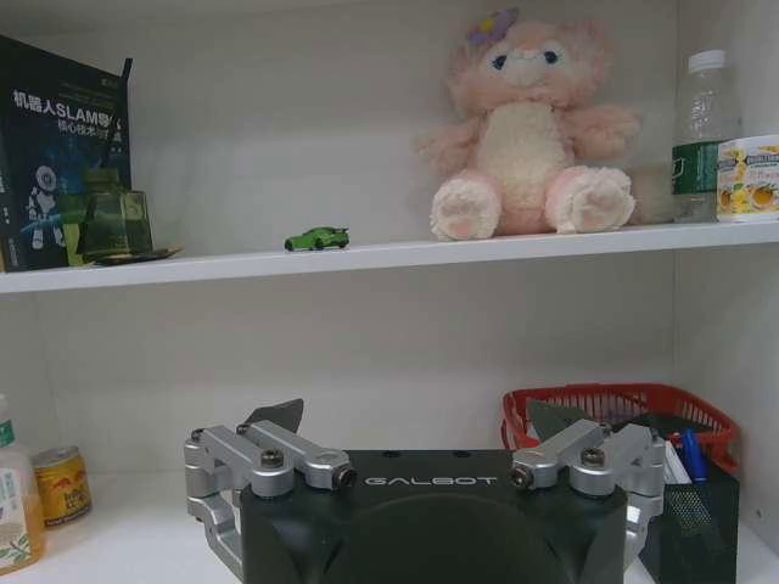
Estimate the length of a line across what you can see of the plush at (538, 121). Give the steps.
Real span ≈ 20.6 cm
Endpoints: (449, 127), (638, 116)
Apparent span = sqrt((638 - 449)^2 + (127 - 116)^2) = 189 px
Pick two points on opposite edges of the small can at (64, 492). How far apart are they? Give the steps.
Real span ≈ 9.6 cm
Endpoints: (56, 449), (70, 520)
Apparent span = sqrt((70 - 56)^2 + (520 - 449)^2) = 72 px
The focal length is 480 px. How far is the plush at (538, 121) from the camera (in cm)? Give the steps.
Depth = focal length * real span / apparent span = 480 * 20.6 / 189 = 52.3 cm
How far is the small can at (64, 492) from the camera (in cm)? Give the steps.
Depth = focal length * real span / apparent span = 480 * 9.6 / 72 = 64.0 cm
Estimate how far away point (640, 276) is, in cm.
67.5
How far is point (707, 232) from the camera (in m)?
0.432
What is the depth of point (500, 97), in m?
0.552
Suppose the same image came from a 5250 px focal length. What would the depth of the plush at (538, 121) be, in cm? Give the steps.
Depth = focal length * real span / apparent span = 5250 * 20.6 / 189 = 572.2 cm
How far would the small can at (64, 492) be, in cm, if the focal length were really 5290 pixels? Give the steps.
Depth = focal length * real span / apparent span = 5290 * 9.6 / 72 = 705.3 cm
